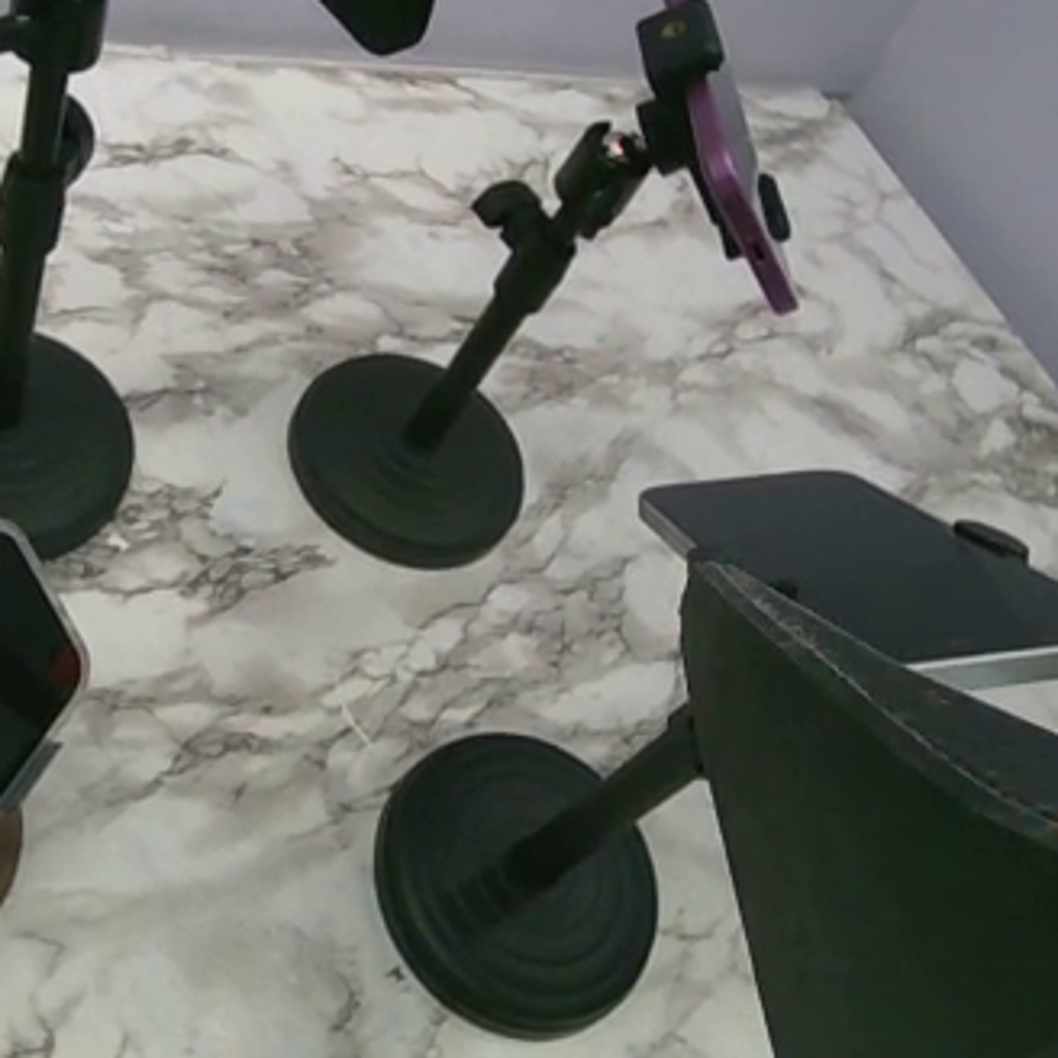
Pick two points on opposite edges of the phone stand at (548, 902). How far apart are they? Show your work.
Physical span ≈ 10.7 cm
Opposite edges: (526, 739), (567, 1033)
Span in pixels = √((567 − 526)² + (1033 − 739)²) = 297 px
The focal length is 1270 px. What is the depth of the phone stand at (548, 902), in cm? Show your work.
Distance = focal length × physical span ÷ span in pixels = 1270 × 10.7 ÷ 297 = 45.8 cm
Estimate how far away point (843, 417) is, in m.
0.725
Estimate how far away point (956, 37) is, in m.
0.904
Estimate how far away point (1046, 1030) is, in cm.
7.1
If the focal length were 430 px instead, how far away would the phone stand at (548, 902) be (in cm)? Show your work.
Distance = focal length × physical span ÷ span in pixels = 430 × 10.7 ÷ 297 = 15.5 cm
